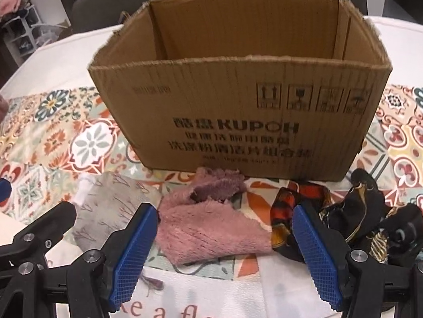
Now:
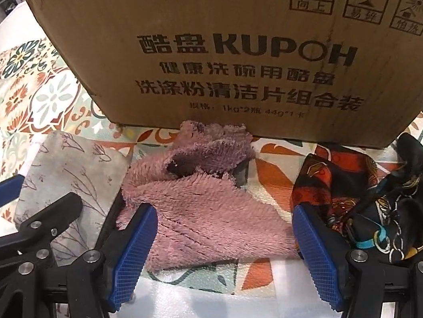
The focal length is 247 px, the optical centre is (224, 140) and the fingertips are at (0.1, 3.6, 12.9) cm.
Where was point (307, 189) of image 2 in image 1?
[278, 209]
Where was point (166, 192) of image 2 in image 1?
[189, 211]
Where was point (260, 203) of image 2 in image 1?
[248, 219]
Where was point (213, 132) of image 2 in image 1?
[218, 174]
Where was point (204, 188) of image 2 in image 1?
[212, 209]
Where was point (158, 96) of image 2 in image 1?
[182, 151]
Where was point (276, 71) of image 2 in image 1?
[254, 138]
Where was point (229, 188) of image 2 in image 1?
[228, 209]
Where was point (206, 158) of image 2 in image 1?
[214, 190]
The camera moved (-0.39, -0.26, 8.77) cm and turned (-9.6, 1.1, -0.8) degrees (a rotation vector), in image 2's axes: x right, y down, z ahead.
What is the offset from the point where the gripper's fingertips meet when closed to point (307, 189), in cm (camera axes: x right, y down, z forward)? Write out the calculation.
Match in image 1: (278, 209)
Lens distortion: small
Without the rotation = (278, 209) rotated by (9.6, -1.1, 0.8) degrees = (271, 166)
Shift in x = 271 - 307 = -36 px
Pixels from centre = 271 - 224 = 47 px
Depth = (focal length * move right - pixels from centre * move ahead) / shift = (247 * (-0.39) - 47 * 8.77) / (-36) = (-96.33 - 412.19) / (-36) = -508.52 / (-36) = 14.1 cm
Right of the camera: about 5.0 cm
Down from the camera: about 2.9 cm
From the fingertips = (right, down, depth) - fingertips = (5.0, 2.9, 14.1) - (0.1, 3.6, 12.9) = (4.9, -0.7, 1.2) cm
Is that point where the fingertips would close? maybe
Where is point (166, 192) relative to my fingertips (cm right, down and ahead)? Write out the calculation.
Match in image 1: (189, 211)
Lens distortion: too large to triangulate
Depth by eye: about 13.4 cm
Right of the camera: about -3.3 cm
Down from the camera: about 2.9 cm
From the fingertips = (right, down, depth) - fingertips = (-3.3, 2.9, 13.4) - (0.1, 3.6, 12.9) = (-3.4, -0.7, 0.5) cm
Is that point where the fingertips would close? maybe
